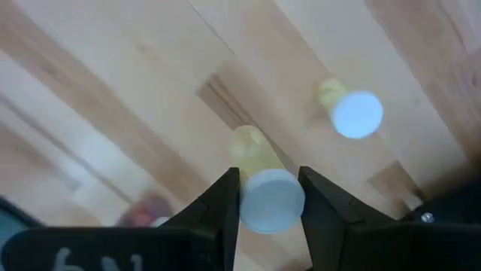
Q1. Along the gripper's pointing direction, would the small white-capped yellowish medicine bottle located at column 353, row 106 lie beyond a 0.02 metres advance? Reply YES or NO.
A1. YES

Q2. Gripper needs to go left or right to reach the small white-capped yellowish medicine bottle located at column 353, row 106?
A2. right

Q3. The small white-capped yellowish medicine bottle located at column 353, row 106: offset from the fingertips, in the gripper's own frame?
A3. right by 0.048 metres, up by 0.025 metres, forward by 0.031 metres

